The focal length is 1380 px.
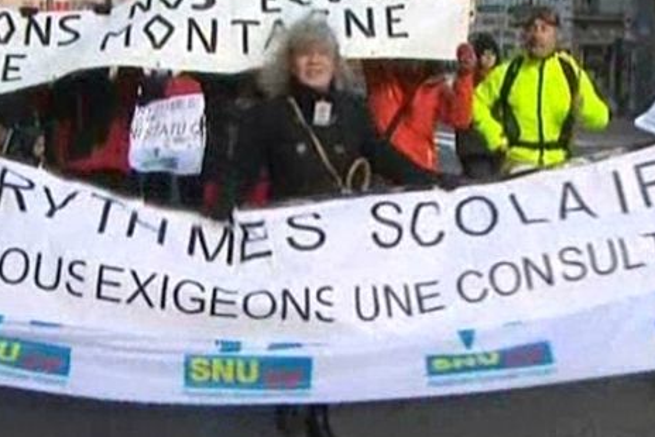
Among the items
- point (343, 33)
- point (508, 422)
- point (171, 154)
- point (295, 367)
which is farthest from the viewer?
point (171, 154)

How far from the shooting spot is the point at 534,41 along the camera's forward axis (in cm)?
711

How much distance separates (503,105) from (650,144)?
1866 millimetres

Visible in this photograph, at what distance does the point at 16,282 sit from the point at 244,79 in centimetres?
335

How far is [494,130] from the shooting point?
7440mm

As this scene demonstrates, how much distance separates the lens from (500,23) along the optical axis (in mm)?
38282

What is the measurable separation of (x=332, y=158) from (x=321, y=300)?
818 mm

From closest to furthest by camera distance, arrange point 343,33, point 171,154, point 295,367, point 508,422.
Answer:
point 295,367 < point 508,422 < point 343,33 < point 171,154

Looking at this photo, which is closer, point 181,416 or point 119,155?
point 181,416

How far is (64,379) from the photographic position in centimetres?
515

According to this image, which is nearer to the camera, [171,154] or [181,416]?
[181,416]

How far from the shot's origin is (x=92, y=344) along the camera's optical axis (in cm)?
515

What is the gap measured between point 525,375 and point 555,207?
70 cm

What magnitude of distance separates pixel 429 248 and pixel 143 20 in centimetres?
297

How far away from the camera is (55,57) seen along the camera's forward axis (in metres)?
7.73

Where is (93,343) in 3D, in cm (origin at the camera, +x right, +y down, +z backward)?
(-87, 47, -515)

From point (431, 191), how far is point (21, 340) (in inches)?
65.9

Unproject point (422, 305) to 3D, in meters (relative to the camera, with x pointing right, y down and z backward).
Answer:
(0.36, 0.33, -5.24)

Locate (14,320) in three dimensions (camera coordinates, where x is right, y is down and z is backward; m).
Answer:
(-1.18, 0.39, -5.19)

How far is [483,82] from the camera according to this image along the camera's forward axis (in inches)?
305

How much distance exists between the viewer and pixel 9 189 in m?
5.34

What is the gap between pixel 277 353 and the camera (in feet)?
16.9

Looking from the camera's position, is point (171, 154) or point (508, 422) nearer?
point (508, 422)
